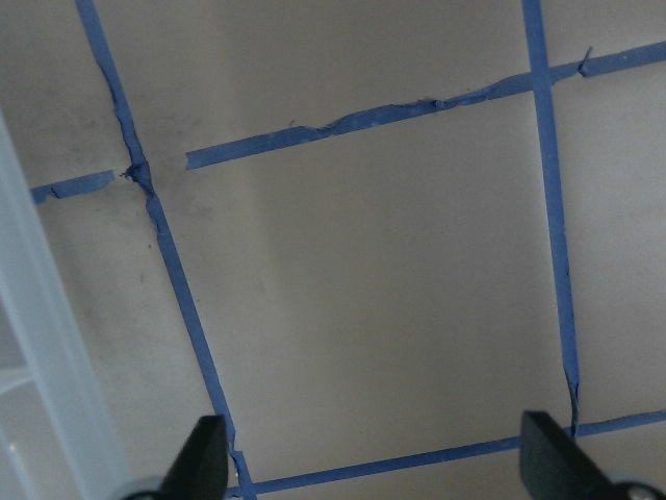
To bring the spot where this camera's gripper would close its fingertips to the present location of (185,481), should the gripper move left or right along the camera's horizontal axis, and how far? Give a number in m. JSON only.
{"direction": "left", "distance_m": 0.046}

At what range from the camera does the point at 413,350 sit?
321 millimetres

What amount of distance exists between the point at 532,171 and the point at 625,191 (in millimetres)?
59

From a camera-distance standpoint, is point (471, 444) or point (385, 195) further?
point (471, 444)

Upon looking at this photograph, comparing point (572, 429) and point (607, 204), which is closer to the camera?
point (607, 204)

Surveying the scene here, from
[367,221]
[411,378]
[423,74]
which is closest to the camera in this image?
[423,74]

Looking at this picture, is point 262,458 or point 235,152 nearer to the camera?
point 235,152

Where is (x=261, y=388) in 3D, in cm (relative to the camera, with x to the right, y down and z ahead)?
(-5.3, 9.7, 33.0)

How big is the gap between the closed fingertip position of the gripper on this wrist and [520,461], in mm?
47

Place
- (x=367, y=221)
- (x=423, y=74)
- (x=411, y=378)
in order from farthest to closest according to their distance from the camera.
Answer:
(x=411, y=378)
(x=367, y=221)
(x=423, y=74)

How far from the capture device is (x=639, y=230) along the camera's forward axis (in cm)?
29.6

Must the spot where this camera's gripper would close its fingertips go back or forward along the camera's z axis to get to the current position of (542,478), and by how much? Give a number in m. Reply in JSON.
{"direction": "back", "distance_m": 0.030}

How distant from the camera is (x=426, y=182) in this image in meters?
0.289

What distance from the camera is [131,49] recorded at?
27.0 cm

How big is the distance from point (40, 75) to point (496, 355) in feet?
1.079

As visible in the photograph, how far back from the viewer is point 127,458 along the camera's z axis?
347mm

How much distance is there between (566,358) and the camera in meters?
0.321

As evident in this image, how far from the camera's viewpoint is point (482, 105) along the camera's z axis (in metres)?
0.277

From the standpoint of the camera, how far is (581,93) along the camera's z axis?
274 millimetres

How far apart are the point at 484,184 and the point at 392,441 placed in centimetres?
18.9

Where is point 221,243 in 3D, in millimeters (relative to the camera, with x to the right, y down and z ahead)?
(-74, -2, 302)

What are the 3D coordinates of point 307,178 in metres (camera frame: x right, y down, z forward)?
(-0.019, -0.041, 0.290)

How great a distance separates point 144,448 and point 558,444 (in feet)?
1.019

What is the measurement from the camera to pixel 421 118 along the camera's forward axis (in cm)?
27.9

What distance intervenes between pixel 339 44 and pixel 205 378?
231mm

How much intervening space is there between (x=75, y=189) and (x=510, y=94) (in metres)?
0.264

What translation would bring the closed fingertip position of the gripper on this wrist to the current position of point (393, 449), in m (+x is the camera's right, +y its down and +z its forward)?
(0.028, 0.085, 0.184)
